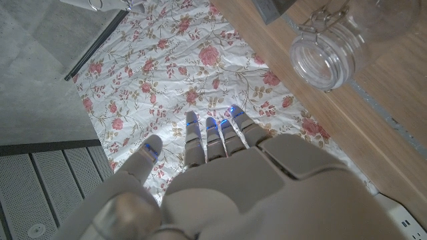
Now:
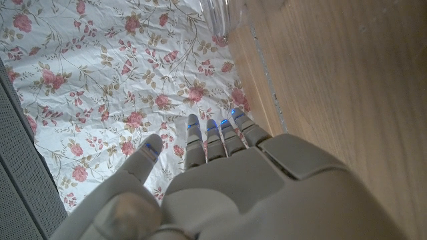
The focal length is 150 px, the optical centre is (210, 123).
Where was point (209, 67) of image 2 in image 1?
[270, 108]
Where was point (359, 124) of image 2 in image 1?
out of view
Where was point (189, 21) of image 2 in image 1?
[238, 75]
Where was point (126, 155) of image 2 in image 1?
hidden
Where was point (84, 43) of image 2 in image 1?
[158, 124]
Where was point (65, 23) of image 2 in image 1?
[143, 114]
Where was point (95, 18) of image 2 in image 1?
[162, 102]
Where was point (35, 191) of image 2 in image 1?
out of view
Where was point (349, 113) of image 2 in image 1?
out of view
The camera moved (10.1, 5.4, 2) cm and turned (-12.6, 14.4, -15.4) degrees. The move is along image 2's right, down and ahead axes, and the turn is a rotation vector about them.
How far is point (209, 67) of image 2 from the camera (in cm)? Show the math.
Same point in image 1: (270, 108)
Lens distortion: small, but non-square pixels can throw off triangulation
Depth by eye ≈ 53.6 cm
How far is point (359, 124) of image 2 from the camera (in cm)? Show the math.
Same point in image 1: out of view, so can't triangulate
Depth by eye ≈ 13.6 cm
